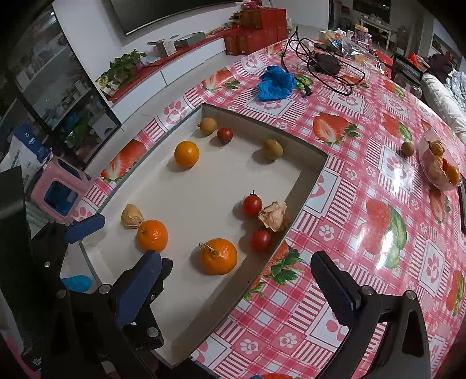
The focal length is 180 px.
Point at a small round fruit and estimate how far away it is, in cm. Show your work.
Location: (186, 152)
Opposite edges: (186, 140), (186, 168)
Size in pixels = 168 - 140 = 28 px
Physical size: about 3.6 cm
Distance = focal length * physical size / size in pixels = 180 * 3.6 / 28 = 23.1 cm
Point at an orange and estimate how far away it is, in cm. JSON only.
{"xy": [153, 234], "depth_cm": 17.1}
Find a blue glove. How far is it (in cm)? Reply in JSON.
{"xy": [277, 84], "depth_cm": 29.7}
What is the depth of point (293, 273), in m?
0.168
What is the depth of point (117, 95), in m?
1.014
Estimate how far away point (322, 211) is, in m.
0.191
